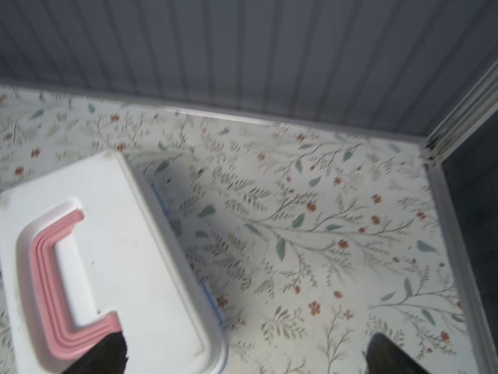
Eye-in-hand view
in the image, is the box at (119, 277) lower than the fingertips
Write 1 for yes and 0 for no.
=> 0
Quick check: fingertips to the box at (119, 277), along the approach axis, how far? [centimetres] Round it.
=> 11
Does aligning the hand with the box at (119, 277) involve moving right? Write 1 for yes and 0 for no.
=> 0
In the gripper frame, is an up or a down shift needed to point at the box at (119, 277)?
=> down
